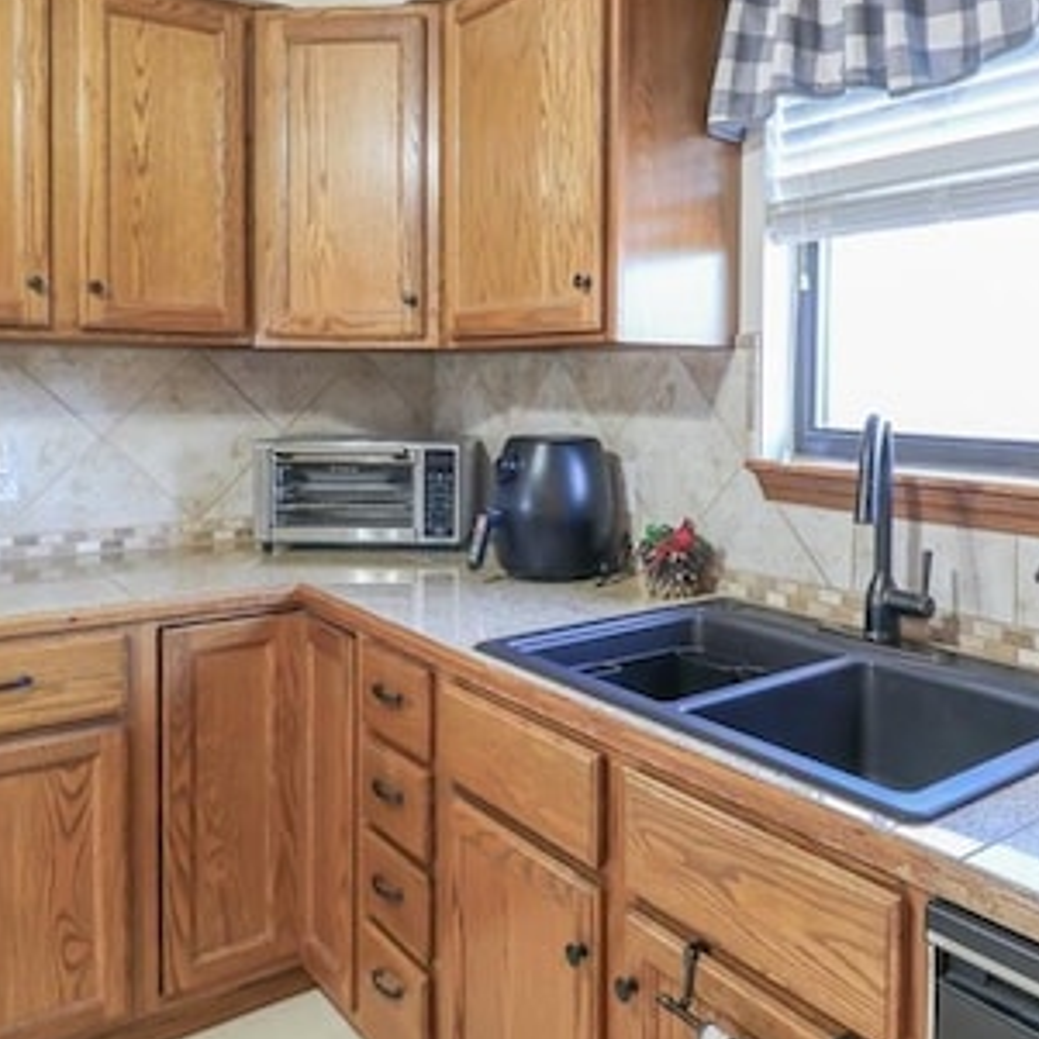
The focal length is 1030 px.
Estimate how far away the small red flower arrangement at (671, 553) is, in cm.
201.2
